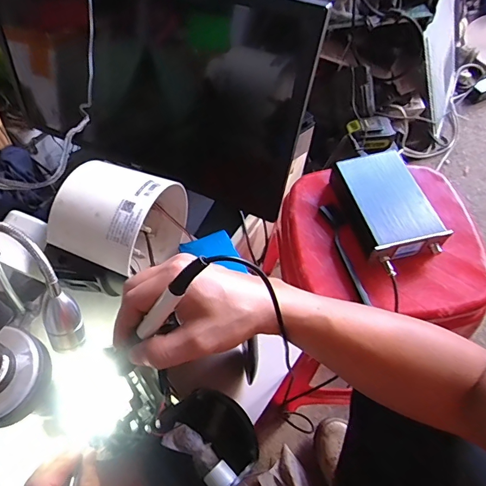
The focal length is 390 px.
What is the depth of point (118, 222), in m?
0.412
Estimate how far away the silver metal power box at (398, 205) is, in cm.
55.6
